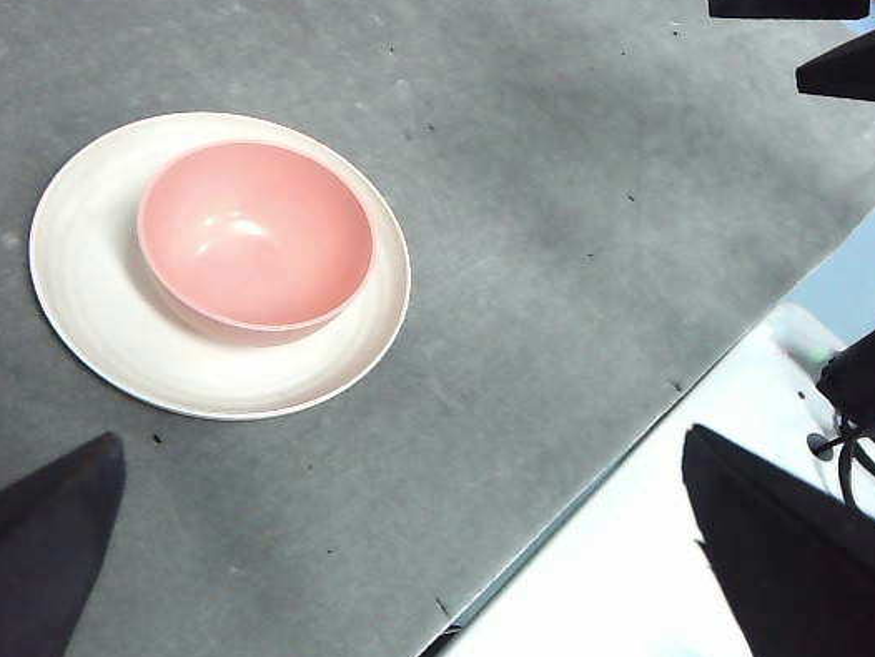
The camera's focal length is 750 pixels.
The fingertips would come level with the bowl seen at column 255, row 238 after a forward move of 12.4 inches.
Relative to the jaws, the side-to-side position of the bowl is 3.5 inches left.
Measured from the fingertips, the white plate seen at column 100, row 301 is 12.3 inches away.
